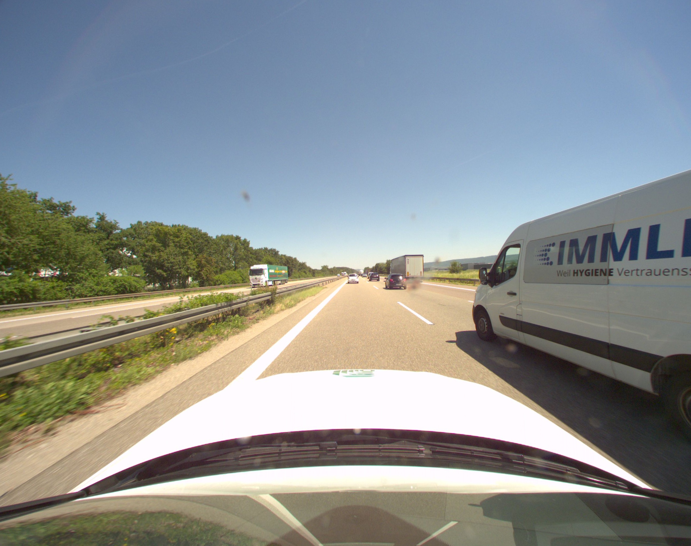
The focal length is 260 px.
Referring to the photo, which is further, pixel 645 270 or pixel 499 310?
pixel 499 310

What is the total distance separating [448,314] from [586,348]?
20.5ft

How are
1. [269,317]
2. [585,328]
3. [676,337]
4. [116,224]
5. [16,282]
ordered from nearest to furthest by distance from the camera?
[676,337], [585,328], [269,317], [16,282], [116,224]

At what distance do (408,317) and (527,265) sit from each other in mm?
4900

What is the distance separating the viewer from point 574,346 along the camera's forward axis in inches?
131

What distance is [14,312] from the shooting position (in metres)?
18.7

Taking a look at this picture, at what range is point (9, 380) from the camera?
3.20m

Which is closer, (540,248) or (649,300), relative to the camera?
(649,300)

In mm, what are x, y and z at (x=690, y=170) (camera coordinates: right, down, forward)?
(3039, -892, 2312)

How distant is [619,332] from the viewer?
2.77m

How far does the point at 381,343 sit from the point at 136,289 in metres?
35.0

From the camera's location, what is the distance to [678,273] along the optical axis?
89.9 inches

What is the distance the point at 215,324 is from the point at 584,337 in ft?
26.9

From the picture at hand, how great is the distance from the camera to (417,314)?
9271 millimetres

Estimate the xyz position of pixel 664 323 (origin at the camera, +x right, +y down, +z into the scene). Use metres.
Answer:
(2.89, 0.47, 2.37)

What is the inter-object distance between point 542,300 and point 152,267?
41.1 metres

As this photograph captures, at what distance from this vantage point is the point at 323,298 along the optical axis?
16.2 metres

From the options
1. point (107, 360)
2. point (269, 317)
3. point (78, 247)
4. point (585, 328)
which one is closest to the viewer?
point (585, 328)

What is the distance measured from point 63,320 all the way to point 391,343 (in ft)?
53.3

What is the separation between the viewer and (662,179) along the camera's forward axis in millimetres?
2529

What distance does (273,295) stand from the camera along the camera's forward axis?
12.8m

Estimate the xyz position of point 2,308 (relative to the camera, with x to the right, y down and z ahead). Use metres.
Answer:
(-22.07, 2.31, 16.41)
